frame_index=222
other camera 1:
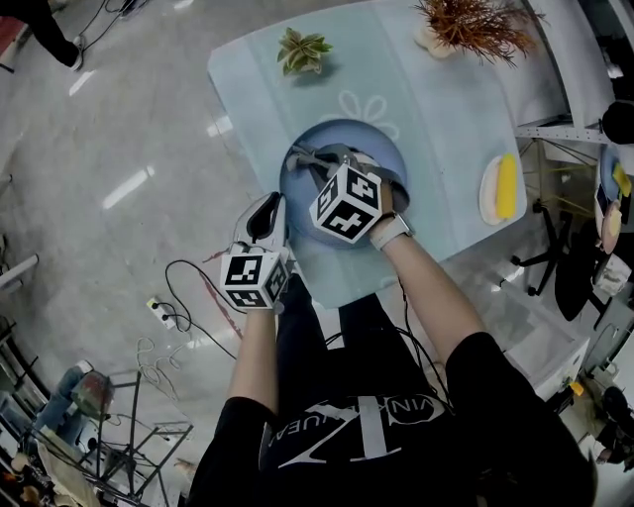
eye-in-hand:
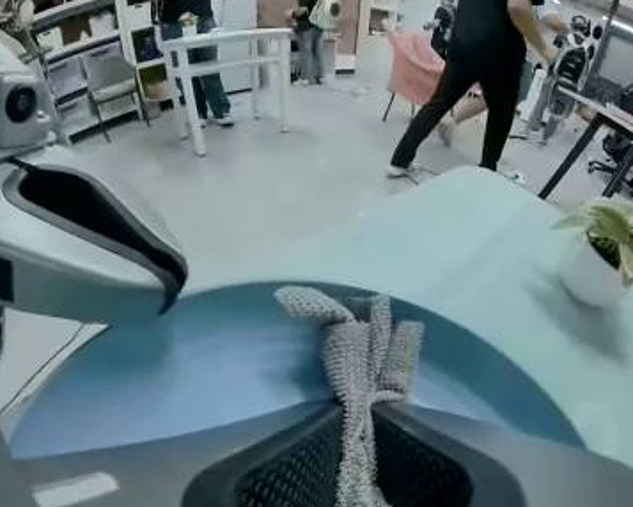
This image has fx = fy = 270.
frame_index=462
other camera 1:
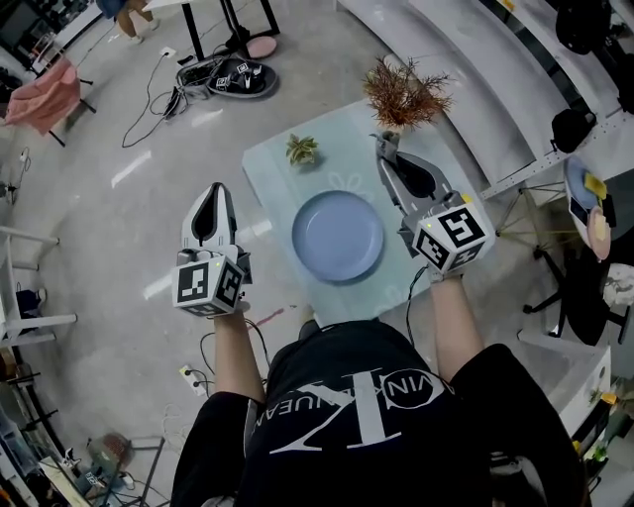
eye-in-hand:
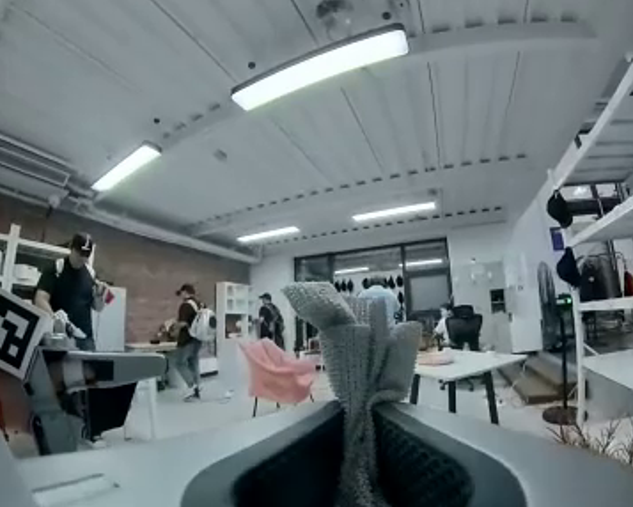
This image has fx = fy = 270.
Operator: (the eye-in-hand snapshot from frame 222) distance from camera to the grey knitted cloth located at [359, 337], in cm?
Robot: 10.5 cm.
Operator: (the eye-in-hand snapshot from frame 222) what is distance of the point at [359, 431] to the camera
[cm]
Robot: 9.0 cm.
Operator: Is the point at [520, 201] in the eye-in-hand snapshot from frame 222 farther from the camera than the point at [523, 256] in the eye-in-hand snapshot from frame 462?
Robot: No.
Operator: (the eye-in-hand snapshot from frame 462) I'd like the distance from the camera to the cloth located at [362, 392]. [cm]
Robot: 9.6 cm.
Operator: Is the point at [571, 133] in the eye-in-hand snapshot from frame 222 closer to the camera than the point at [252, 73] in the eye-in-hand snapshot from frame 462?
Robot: No.
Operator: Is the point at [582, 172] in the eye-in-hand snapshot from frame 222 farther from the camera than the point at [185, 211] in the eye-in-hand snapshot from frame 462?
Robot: No.
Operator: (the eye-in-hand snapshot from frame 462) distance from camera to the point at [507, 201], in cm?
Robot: 375.1 cm.
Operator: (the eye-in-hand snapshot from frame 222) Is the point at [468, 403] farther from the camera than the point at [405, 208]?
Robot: No.
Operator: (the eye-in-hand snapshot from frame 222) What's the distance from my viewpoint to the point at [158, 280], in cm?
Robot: 9.7 cm.
